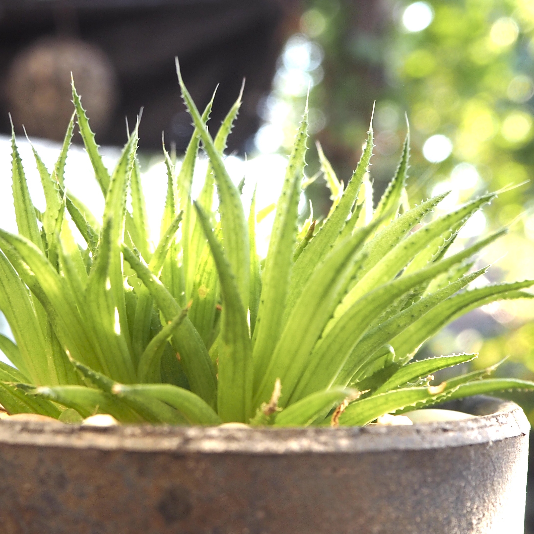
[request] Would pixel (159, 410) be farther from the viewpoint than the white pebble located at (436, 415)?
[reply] no
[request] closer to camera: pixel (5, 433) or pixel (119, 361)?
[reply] pixel (5, 433)
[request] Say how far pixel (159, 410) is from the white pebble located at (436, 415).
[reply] 3.2 inches
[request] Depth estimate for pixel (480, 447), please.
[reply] 7.8 inches
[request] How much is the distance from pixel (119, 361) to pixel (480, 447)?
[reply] 3.3 inches
